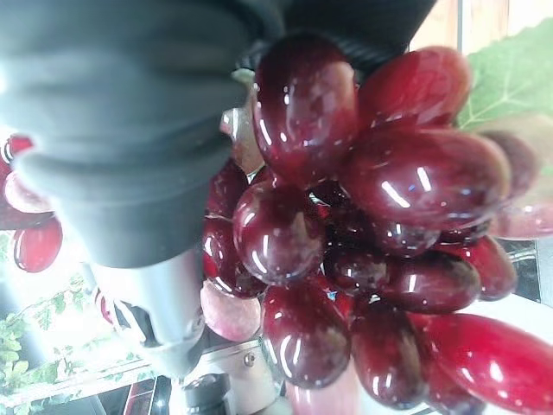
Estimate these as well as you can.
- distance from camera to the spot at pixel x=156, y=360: 8 centimeters.
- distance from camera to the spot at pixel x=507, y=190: 5 centimeters.
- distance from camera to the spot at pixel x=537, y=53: 11 centimeters.
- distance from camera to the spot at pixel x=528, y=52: 11 centimeters.
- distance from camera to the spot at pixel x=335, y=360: 7 centimeters.
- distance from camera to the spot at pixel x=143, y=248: 6 centimeters.
